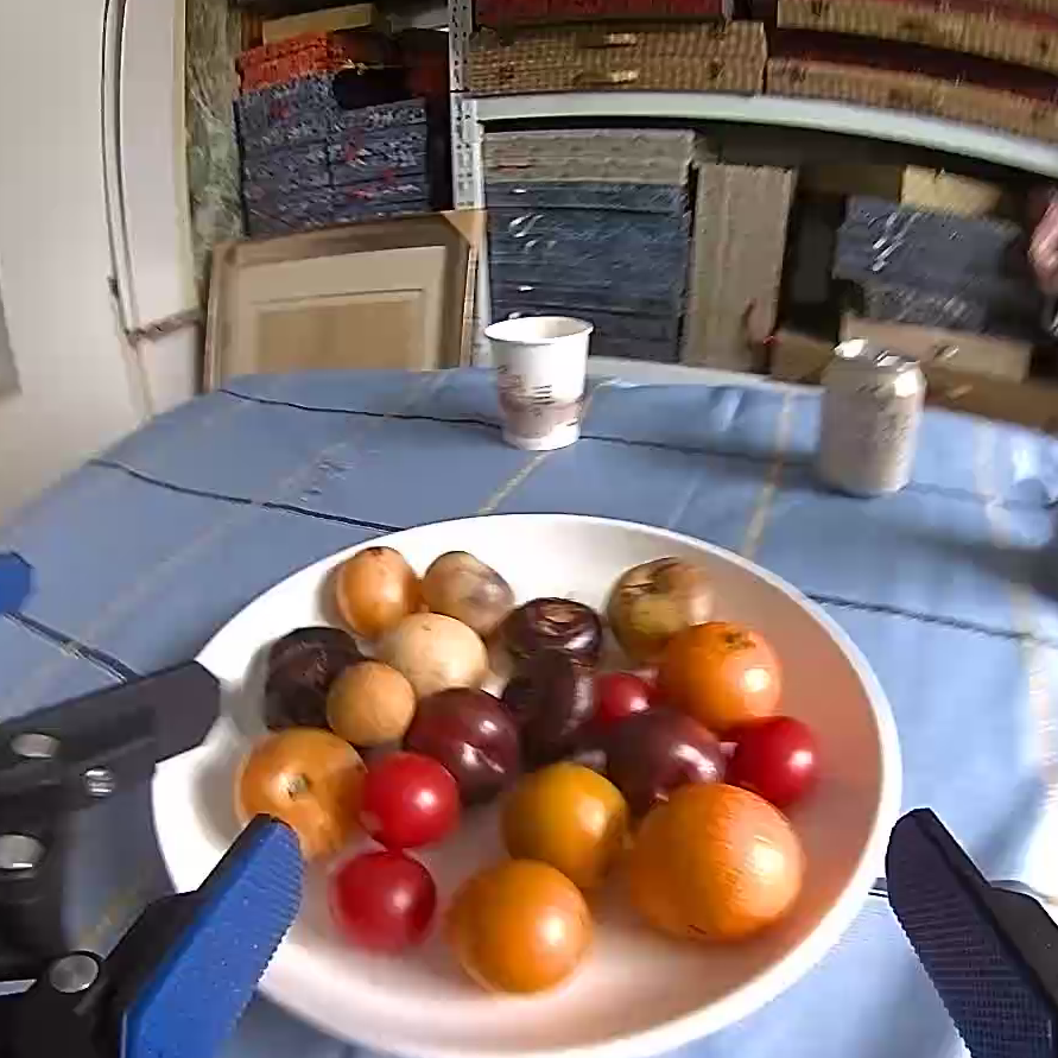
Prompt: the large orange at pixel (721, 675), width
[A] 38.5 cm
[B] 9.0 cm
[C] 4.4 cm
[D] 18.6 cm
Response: C

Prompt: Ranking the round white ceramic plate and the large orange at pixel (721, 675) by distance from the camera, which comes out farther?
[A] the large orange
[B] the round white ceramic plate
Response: A

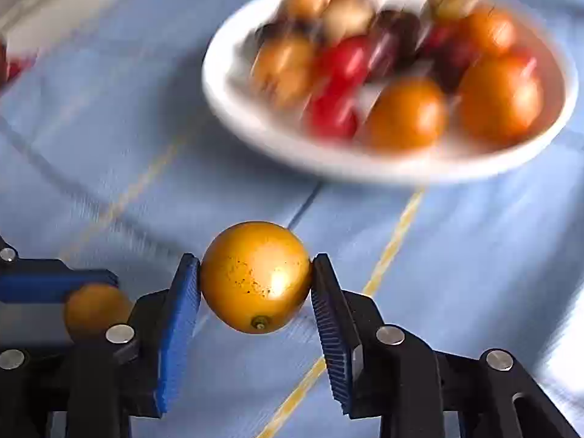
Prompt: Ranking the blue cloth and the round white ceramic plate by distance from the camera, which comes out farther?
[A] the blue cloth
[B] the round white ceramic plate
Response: A

